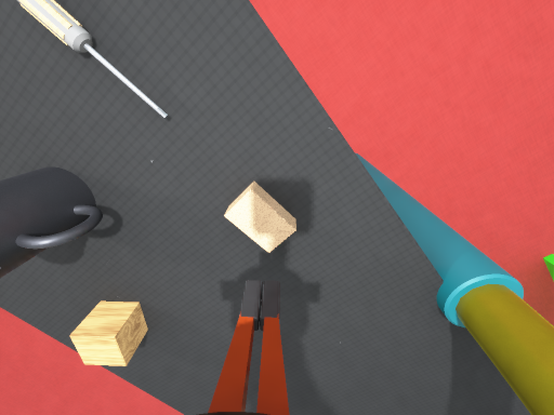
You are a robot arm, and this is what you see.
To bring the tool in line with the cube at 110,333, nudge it left.
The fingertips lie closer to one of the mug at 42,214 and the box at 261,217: the box.
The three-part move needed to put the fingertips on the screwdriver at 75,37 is 6.0 inches to the left, 5.9 inches up and 4.4 inches forward.
